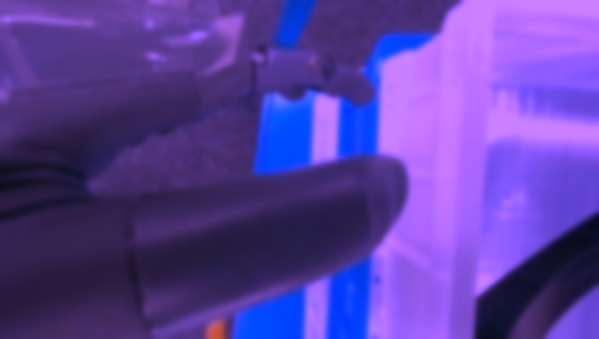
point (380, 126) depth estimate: 26.1 cm
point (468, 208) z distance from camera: 16.4 cm
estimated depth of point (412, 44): 26.1 cm
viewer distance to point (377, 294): 26.9 cm
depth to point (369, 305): 27.0 cm
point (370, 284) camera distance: 27.0 cm
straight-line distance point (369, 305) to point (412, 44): 23.1 cm
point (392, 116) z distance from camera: 25.6 cm
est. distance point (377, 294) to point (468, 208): 14.0 cm
